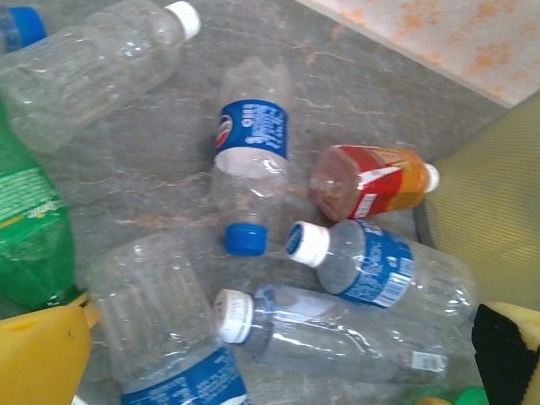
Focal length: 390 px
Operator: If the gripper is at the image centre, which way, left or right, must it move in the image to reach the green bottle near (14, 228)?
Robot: left
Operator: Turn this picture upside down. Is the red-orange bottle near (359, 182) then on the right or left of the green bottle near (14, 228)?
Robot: left
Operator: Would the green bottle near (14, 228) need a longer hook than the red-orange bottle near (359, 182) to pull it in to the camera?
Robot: no
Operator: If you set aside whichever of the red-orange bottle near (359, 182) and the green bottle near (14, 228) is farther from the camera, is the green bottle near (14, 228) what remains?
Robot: yes
